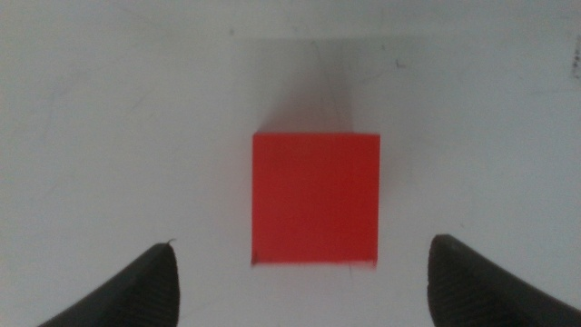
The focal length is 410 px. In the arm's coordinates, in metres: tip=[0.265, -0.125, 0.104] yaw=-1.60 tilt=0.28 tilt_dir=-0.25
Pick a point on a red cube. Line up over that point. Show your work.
Red cube: at (315, 200)
Where the gripper would land: (299, 232)
Offset right in the image: about 0.007 m
Offset up in the image: about 0.011 m
Image right, in the arm's axes = (cos(yaw), sin(yaw)) = (cos(-1.60), sin(-1.60)) = (-0.029, -1.000)
Image up, in the arm's axes = (-sin(yaw), cos(yaw)) = (1.000, -0.029)
Move = offset right * image right + offset up * image up = 0.007 * (-0.029, -1.000) + 0.011 * (1.000, -0.029) = (0.011, -0.007) m
Goal = tip + move = (0.265, -0.125) + (0.011, -0.007) = (0.276, -0.132) m
Distance to move = sqrt(0.011^2 + (-0.007)^2) = 0.013 m
Lined up before moving (within 0.02 m)? 0.013 < 0.02, so yes
